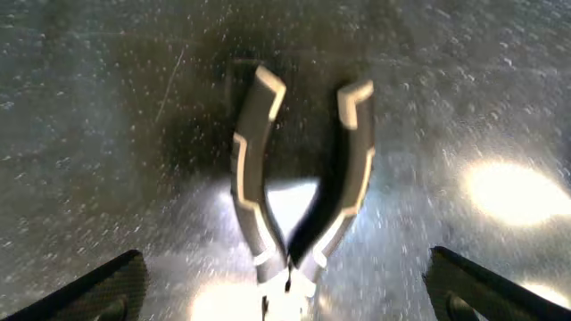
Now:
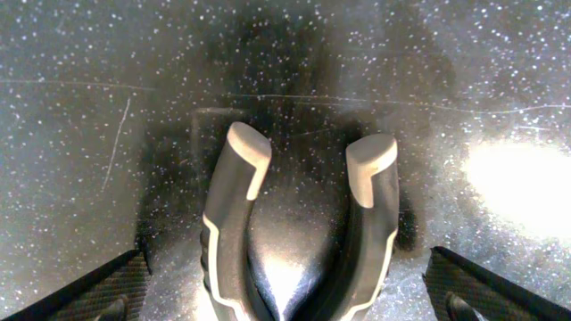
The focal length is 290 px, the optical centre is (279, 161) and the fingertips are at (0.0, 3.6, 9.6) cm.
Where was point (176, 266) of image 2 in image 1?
[206, 186]
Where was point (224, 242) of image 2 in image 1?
[251, 152]
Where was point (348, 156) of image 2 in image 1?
[338, 94]
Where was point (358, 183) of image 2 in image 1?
[346, 109]
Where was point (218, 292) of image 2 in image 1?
[242, 195]
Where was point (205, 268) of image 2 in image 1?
[234, 176]
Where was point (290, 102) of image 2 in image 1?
[297, 56]
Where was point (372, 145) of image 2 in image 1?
[356, 85]
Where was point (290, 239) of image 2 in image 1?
[295, 165]
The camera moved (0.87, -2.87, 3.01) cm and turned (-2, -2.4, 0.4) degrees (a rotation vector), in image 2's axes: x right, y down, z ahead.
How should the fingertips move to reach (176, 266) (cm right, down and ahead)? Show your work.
Match in image 1: (206, 186)
Lens distortion: small
Without the rotation = (206, 186) rotated by (2, 2.4, -0.4) degrees = (219, 176)
Parallax in y = 176 − 266 = -90 px
Pixels from centre = 176 − 161 = 15 px
Depth = (focal length × move down − pixels from centre × move ahead) / parallax = (290 × (-2.87) − 15 × 3.01) / (-90) = (-832.3 − 45.15) / (-90) = -877.45 / (-90) = 9.7 cm
Right of the camera = (x − centre x) × depth / focal length = (176 − 279) × 9.7 / 290 = -3.4 cm
Down from the camera = (y − centre y) × depth / focal length = (266 − 161) × 9.7 / 290 = 3.5 cm
From the fingertips = (right, down, depth) − fingertips = (-3.4, 3.5, 9.7) − (0.0, 3.6, 9.6) = (-3.4, -0.1, 0.1) cm
Between the fingers? maybe
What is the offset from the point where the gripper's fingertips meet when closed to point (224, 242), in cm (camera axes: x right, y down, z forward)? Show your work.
Match in image 1: (251, 152)
Lens distortion: small
Without the rotation = (251, 152) rotated by (2, 2.4, -0.4) degrees = (263, 142)
Parallax in y = 142 − 242 = -100 px
Pixels from centre = 142 − 161 = -19 px
Depth = (focal length × move down − pixels from centre × move ahead) / parallax = (290 × (-2.87) − (-19) × 3.01) / (-100) = (-832.3 − (-57.19)) / (-100) = -775.11 / (-100) = 7.8 cm
Right of the camera = (x − centre x) × depth / focal length = (224 − 279) × 7.8 / 290 = -1.5 cm
Down from the camera = (y − centre y) × depth / focal length = (242 − 161) × 7.8 / 290 = 2.2 cm
From the fingertips = (right, down, depth) − fingertips = (-1.5, 2.2, 7.8) − (0.0, 3.6, 9.6) = (-1.5, -1.4, -1.8) cm
Between the fingers? no
